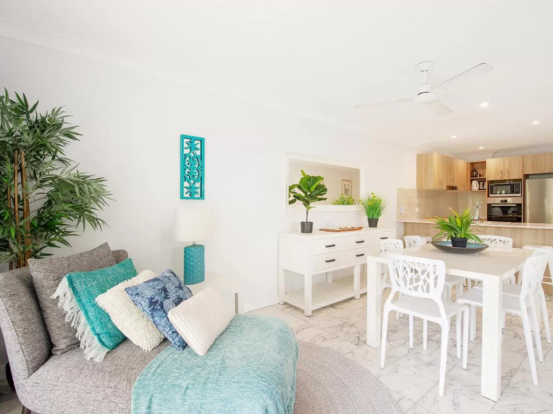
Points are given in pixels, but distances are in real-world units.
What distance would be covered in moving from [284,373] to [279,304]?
7.39ft

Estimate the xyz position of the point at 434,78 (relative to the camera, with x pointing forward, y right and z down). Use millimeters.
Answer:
(2833, 1524, -1242)

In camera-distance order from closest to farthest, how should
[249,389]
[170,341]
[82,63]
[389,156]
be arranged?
[249,389] → [170,341] → [82,63] → [389,156]

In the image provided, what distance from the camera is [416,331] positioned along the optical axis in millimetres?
2888

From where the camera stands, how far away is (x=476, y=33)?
6.82ft

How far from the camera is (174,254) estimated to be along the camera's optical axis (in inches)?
109

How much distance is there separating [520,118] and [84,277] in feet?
17.5

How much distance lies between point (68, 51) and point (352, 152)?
3.66 m

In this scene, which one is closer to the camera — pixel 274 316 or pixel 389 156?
pixel 274 316

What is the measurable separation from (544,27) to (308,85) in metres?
1.83

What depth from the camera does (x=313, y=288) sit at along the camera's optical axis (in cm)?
391

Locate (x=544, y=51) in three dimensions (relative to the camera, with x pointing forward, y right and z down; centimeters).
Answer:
(232, 211, -123)

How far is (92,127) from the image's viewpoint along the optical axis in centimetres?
236

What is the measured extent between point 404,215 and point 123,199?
16.2 feet

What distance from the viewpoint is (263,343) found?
5.04 feet

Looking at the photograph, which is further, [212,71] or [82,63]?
[212,71]

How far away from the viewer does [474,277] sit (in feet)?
6.44

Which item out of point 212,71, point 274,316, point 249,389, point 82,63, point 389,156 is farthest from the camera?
point 389,156

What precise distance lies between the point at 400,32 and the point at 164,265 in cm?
268

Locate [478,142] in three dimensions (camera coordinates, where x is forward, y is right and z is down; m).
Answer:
(5.63, 3.86, -1.24)

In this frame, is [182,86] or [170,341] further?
[182,86]

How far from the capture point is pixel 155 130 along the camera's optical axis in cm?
267

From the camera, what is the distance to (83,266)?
1.76 metres
